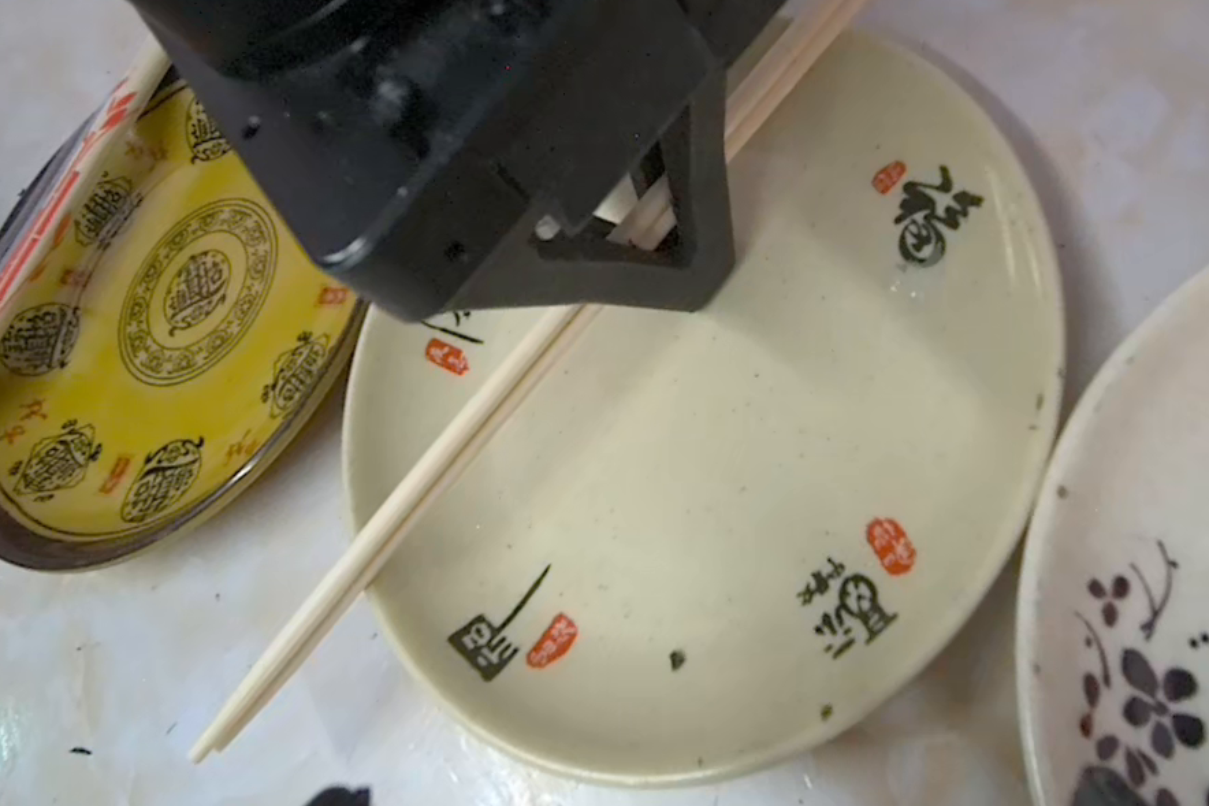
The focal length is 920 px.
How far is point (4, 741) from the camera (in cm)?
22.6
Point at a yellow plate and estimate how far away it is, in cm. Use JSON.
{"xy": [170, 355], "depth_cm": 25.6}
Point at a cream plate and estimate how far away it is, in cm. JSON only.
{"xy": [726, 531], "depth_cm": 18.1}
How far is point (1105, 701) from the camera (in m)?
0.143
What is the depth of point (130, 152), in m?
0.288
